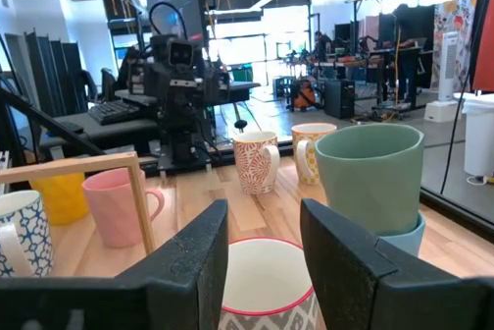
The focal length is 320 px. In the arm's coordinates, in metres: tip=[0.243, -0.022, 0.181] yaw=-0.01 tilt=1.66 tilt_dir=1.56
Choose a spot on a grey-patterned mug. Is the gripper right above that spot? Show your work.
Grey-patterned mug: at (264, 292)
Spot straight below the gripper: below the image
Gap right in the image ≈ -0.002 m
Gap up in the image ≈ 0.075 m
Image right, in the arm's axes = (cos(yaw), sin(yaw)) = (cos(-0.01), sin(-0.01)) = (1.000, -0.010)
Image up, in the arm's axes = (-sin(yaw), cos(yaw)) = (0.010, 1.000)
Move = gap right * image right + gap up * image up = -0.002 * (1.000, -0.010) + 0.075 * (0.010, 1.000) = (-0.001, 0.075) m
Goal = tip + move = (0.243, -0.022) + (-0.001, 0.075) = (0.242, 0.053) m
Length of the move = sqrt((-0.001)^2 + 0.075^2) = 0.075 m
Lined up (within 0.02 m)? 0.075 >= 0.02, so no
